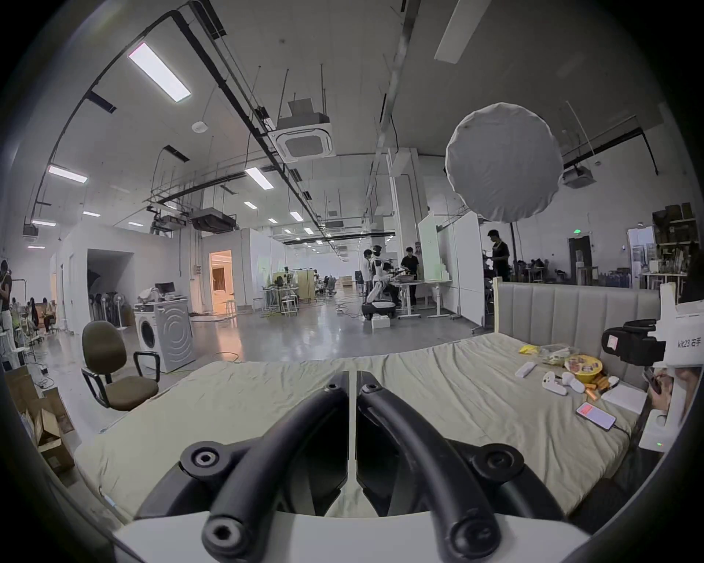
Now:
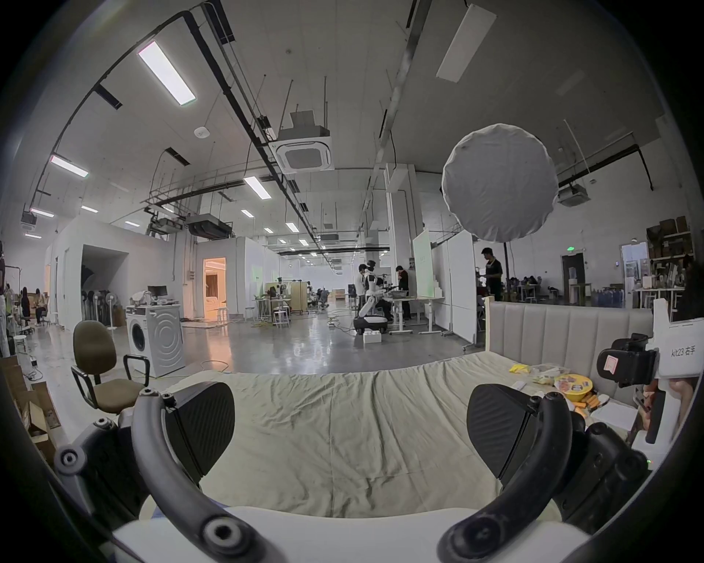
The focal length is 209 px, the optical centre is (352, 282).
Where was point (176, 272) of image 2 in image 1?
[182, 268]
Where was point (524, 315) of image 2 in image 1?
[533, 295]
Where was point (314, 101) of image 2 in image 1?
[311, 89]
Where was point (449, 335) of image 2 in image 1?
[457, 319]
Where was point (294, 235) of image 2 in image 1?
[298, 224]
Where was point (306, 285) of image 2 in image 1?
[313, 273]
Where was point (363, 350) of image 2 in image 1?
[372, 335]
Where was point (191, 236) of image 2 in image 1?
[195, 231]
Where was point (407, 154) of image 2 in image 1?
[409, 137]
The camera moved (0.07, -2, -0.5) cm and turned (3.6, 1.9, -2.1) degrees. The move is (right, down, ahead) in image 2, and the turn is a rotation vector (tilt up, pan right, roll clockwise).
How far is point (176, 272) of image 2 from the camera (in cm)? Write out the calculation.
In image 1: (182, 268)
Lens distortion: too large to triangulate
Depth by eye ≈ 558.0 cm
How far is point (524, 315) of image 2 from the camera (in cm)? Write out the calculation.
In image 1: (533, 295)
Lens distortion: too large to triangulate
Depth by eye ≈ 88.2 cm
